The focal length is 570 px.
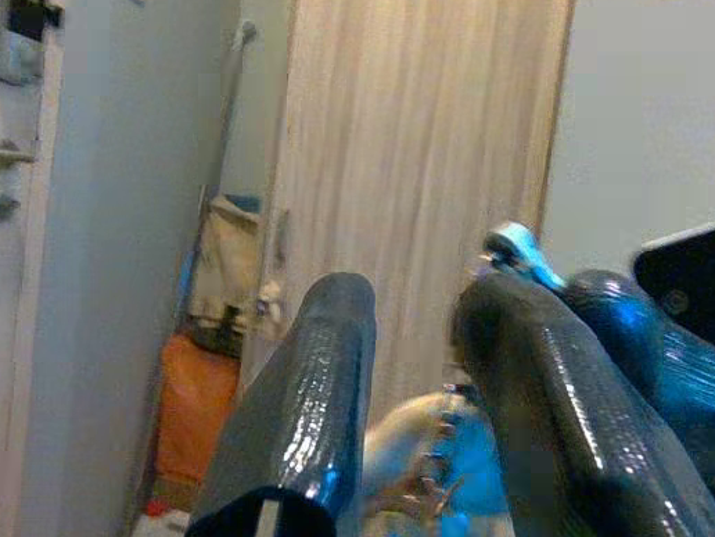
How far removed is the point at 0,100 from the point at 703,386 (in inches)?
45.90

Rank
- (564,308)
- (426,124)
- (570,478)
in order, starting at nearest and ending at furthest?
(570,478), (564,308), (426,124)

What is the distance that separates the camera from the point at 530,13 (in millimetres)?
899

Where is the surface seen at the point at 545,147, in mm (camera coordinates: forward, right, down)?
(880, 297, -190)

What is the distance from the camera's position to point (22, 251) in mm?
1094

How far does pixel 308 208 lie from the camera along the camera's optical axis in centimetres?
107.4

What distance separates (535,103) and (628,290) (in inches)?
34.19

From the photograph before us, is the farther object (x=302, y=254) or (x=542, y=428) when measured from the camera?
(x=302, y=254)

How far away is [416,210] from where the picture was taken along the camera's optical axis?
979 mm

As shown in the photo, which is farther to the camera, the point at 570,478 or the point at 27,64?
the point at 27,64

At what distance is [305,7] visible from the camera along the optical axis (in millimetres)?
1089

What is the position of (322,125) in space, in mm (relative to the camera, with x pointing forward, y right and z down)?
(1064, -66, -268)

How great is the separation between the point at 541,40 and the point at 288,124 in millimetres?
484

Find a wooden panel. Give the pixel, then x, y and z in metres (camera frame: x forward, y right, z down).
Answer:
[417,128], at (0.981, 0.106, -0.244)

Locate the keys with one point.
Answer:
(435,476)

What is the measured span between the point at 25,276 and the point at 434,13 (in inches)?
35.62

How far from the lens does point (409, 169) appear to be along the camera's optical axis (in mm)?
986

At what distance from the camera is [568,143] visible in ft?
2.759

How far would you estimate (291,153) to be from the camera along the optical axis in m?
1.093
